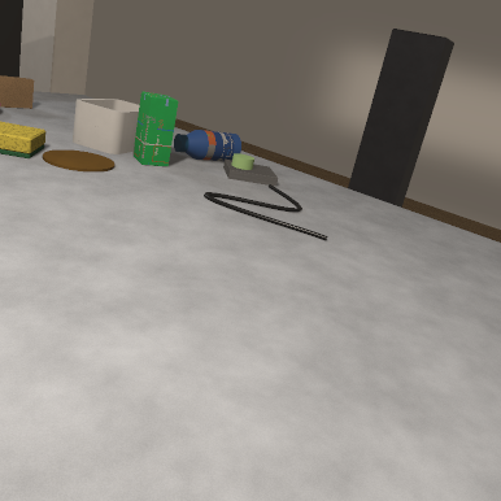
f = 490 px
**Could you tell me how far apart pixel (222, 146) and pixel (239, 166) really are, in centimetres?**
around 8 centimeters

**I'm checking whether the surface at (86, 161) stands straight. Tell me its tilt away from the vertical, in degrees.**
around 90°

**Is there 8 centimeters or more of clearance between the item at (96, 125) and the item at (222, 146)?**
no

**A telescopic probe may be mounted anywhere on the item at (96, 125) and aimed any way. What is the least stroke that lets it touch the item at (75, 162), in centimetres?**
around 4 centimeters

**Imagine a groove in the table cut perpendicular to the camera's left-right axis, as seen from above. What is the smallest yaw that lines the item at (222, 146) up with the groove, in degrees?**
around 52°

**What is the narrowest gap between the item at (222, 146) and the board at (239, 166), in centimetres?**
around 2 centimeters

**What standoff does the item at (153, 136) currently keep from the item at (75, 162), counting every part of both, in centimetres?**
around 4 centimeters

